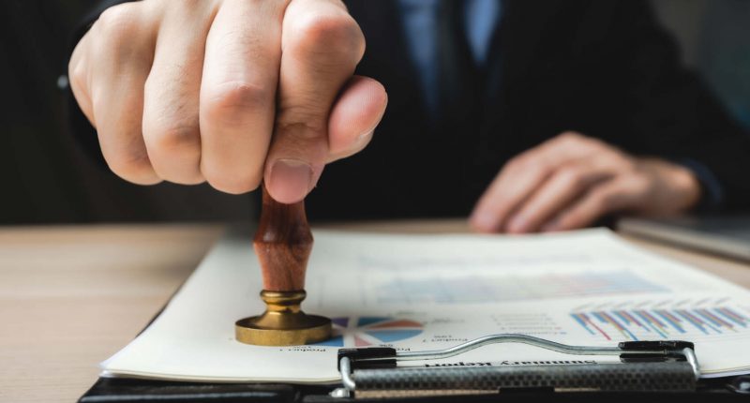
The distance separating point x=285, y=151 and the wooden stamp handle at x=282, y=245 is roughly 28 millimeters.
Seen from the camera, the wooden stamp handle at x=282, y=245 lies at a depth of 281 millimeters.
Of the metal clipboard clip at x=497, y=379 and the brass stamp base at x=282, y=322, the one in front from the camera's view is the metal clipboard clip.
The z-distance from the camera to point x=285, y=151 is 272 millimeters.
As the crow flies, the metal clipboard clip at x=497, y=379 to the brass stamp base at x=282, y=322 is 70 millimeters.
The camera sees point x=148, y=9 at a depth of 302 millimeters.
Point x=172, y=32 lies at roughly 291 millimeters from the camera.
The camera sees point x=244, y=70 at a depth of 266 millimeters.
